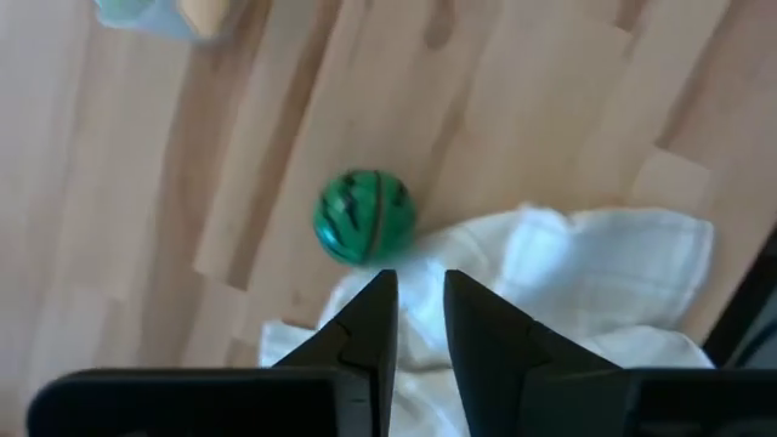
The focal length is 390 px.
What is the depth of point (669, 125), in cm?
24.0
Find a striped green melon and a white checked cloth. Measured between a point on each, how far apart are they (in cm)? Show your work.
Striped green melon: at (366, 210), depth ≈ 21.9 cm
White checked cloth: at (600, 271), depth ≈ 23.8 cm
Difference in the image plane ≈ 14.6 cm
Depth difference = 23.8 − 21.9 = 1.9 cm
Total distance = √(difference in the image plane² + depth difference²) = √(14.6² + 1.9²) = 14.7 cm
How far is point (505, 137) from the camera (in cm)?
25.2
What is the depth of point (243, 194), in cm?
27.8
